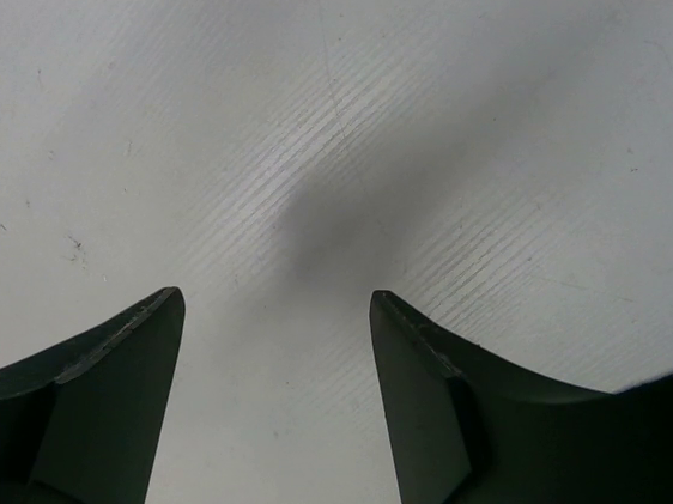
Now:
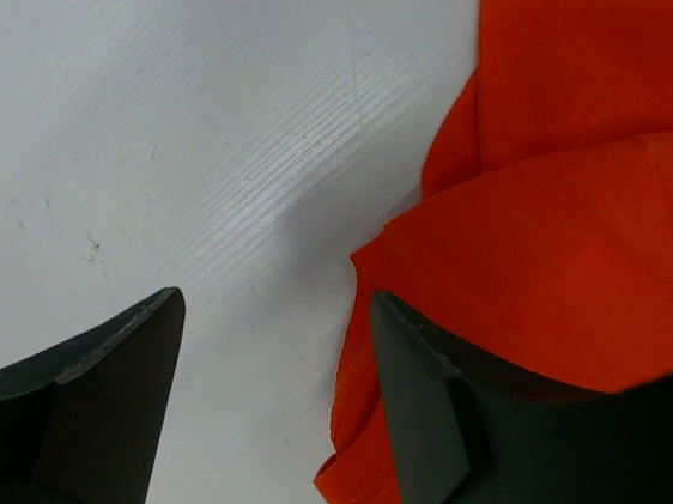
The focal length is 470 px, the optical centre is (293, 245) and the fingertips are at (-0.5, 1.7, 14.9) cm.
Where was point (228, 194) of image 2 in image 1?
[206, 187]
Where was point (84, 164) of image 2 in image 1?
[61, 163]
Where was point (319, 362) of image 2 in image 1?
[314, 358]
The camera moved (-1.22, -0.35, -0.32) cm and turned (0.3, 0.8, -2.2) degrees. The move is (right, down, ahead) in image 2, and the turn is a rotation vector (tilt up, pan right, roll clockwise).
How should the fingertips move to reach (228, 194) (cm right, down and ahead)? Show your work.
In image 1: (206, 187)
Lens distortion: small
Without the rotation = (206, 187) rotated by (-0.3, -0.8, 2.2) degrees = (202, 186)
Disparity in x = 202 - 228 = -26 px
Pixels from centre = 202 - 293 = -91 px
Depth = (focal length × move right - pixels from centre × move ahead) / disparity = (470 × (-1.22) - (-91) × (-0.32)) / (-26) = (-573.4 - 29.12) / (-26) = -602.52 / (-26) = 23.2 cm
Right of the camera = (x - centre x) × depth / focal length = (228 - 293) × 23.2 / 470 = -3.2 cm
Down from the camera = (y - centre y) × depth / focal length = (194 - 245) × 23.2 / 470 = -2.5 cm
Offset = (right, down, depth) - fingertips = (-3.2, -2.5, 23.2) - (-0.5, 1.7, 14.9) = (-2.7, -4.2, 8.3) cm
Between the fingers? no
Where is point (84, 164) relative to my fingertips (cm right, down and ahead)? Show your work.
In image 1: (61, 163)
Lens distortion: small
Without the rotation = (61, 163) rotated by (-0.3, -0.8, 2.2) degrees = (56, 156)
Disparity in x = 56 - 84 = -28 px
Pixels from centre = 56 - 293 = -237 px
Depth = (focal length × move right - pixels from centre × move ahead) / disparity = (470 × (-1.22) - (-237) × (-0.32)) / (-28) = (-573.4 - 75.84) / (-28) = -649.24 / (-28) = 23.2 cm
Right of the camera = (x - centre x) × depth / focal length = (84 - 293) × 23.2 / 470 = -10.3 cm
Down from the camera = (y - centre y) × depth / focal length = (164 - 245) × 23.2 / 470 = -4.0 cm
Offset = (right, down, depth) - fingertips = (-10.3, -4.0, 23.2) - (-0.5, 1.7, 14.9) = (-9.8, -5.7, 8.3) cm
Between the fingers? no
